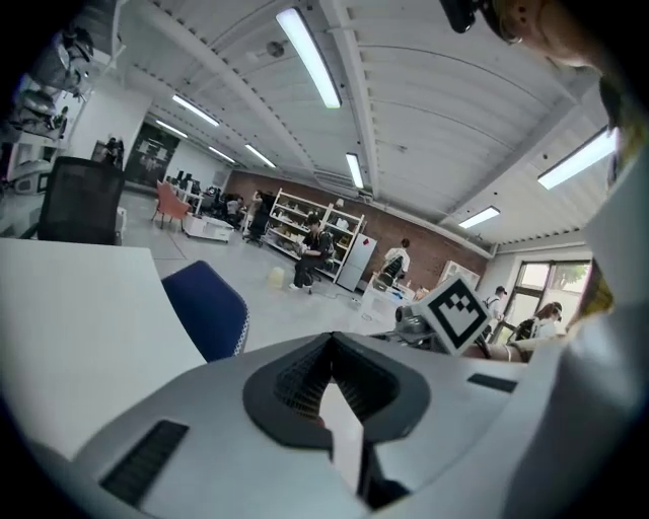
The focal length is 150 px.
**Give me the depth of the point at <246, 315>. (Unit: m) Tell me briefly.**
Somewhere near 0.31 m.

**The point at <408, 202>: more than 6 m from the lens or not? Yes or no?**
No.

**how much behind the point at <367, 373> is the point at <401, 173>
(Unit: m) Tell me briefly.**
Something like 2.63 m.

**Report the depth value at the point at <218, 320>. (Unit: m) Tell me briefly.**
Roughly 0.31 m.

